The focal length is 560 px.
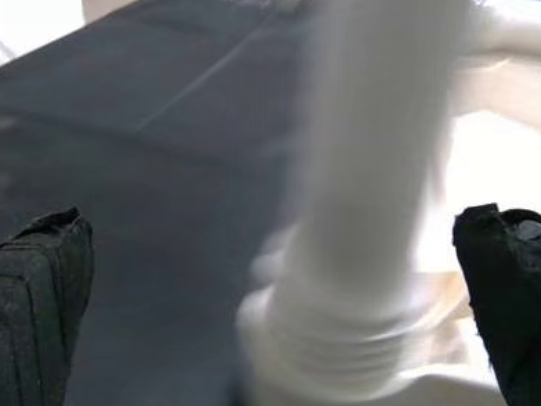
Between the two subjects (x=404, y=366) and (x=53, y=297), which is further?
(x=404, y=366)

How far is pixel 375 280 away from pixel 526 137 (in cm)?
22.1

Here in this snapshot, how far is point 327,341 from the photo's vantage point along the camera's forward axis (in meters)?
0.156

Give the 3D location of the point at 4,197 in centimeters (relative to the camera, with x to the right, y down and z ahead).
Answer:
(-14.1, -0.3, 28.5)

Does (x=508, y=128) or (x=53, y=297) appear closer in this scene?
(x=53, y=297)

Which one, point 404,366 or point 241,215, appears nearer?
point 404,366

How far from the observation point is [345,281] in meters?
0.149

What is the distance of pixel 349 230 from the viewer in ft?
0.464

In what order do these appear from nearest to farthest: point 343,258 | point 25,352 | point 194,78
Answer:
point 25,352
point 343,258
point 194,78

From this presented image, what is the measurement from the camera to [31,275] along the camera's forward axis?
0.075m

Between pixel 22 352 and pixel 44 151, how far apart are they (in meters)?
0.277

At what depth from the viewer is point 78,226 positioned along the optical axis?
0.319 ft

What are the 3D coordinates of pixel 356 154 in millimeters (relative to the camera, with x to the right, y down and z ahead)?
(19, -11, 130)

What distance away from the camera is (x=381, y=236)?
0.142 meters

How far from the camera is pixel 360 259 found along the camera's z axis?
14.5 centimetres

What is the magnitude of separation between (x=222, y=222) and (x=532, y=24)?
0.250 metres

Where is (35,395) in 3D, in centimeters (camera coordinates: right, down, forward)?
(-3.2, 2.6, 7.6)

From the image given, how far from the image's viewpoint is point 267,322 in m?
0.166

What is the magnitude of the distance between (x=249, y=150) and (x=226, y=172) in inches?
1.15

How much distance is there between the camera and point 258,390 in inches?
7.05

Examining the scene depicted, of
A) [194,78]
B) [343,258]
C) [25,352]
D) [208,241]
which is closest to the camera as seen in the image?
[25,352]

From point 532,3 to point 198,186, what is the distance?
0.259m

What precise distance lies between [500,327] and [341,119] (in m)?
0.057
